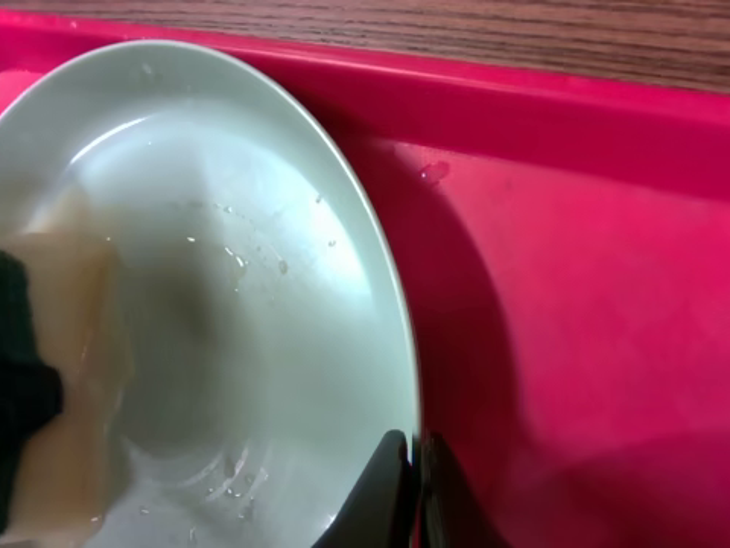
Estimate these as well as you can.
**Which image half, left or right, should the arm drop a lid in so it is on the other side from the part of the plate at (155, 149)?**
Right

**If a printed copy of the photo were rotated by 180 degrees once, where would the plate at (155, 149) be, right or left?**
Right

